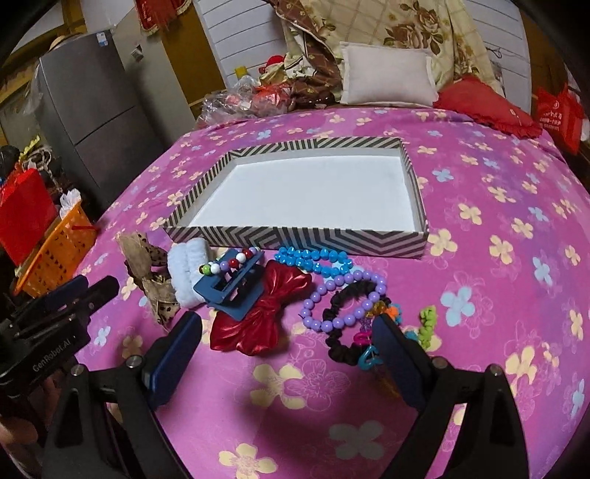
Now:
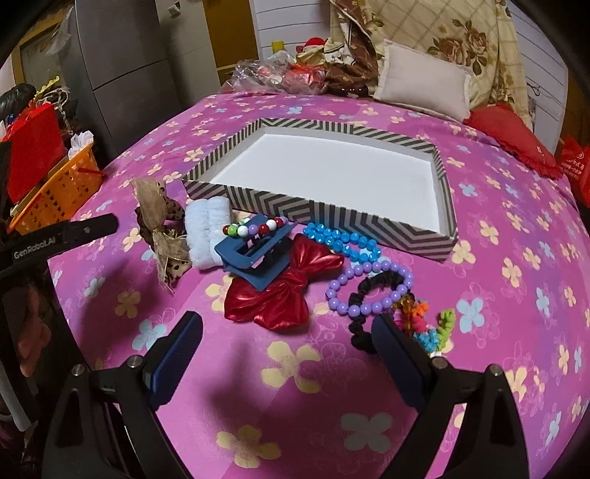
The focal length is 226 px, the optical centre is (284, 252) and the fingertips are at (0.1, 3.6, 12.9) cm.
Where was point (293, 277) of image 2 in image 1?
[265, 304]
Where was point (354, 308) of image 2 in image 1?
[326, 323]
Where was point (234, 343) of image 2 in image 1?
[223, 371]
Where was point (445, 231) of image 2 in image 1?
[417, 226]
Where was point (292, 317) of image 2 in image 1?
[264, 341]
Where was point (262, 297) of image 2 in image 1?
[242, 325]
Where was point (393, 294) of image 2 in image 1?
[365, 304]
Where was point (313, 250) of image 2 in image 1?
[284, 273]
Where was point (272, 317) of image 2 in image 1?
[249, 344]
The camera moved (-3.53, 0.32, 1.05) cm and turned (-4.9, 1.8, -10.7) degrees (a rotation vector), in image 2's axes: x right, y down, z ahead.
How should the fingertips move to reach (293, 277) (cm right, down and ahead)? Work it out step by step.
In image 1: (265, 304)
Lens distortion: small
With the camera's turn undone = (265, 304) rotated by (4.9, -1.8, 10.7) degrees = (251, 279)
Disparity in x = 251 - 293 = -42 px
Pixels from centre = 251 - 284 = -33 px
Depth = (focal length × move right - pixels from centre × move ahead) / disparity = (226 × (-3.53) - (-33) × 1.05) / (-42) = (-797.78 - (-34.65)) / (-42) = -763.13 / (-42) = 18.2 cm
Right of the camera = (x - centre x) × depth / focal length = (293 - 284) × 18.2 / 226 = 0.7 cm
Down from the camera = (y - centre y) × depth / focal length = (277 - 252) × 18.2 / 226 = 2.0 cm
Offset = (right, down, depth) - fingertips = (0.7, 2.0, 18.2) - (0.1, 3.6, 12.9) = (0.6, -1.6, 5.3) cm
Would closing now pinch that exact spot? no
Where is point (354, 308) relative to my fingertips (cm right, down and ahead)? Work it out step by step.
In image 1: (326, 323)
Lens distortion: small
With the camera's turn undone = (326, 323) rotated by (4.9, -1.8, 10.7) degrees = (306, 308)
Disparity in x = 306 - 354 = -48 px
Pixels from centre = 306 - 284 = 22 px
Depth = (focal length × move right - pixels from centre × move ahead) / disparity = (226 × (-3.53) - 22 × 1.05) / (-48) = (-797.78 - 23.1) / (-48) = -820.88 / (-48) = 17.1 cm
Right of the camera ≈ 5.6 cm
Down from the camera ≈ 4.5 cm
Offset = (right, down, depth) - fingertips = (5.6, 4.5, 17.1) - (0.1, 3.6, 12.9) = (5.5, 0.9, 4.2) cm
Would closing now pinch that exact spot? no
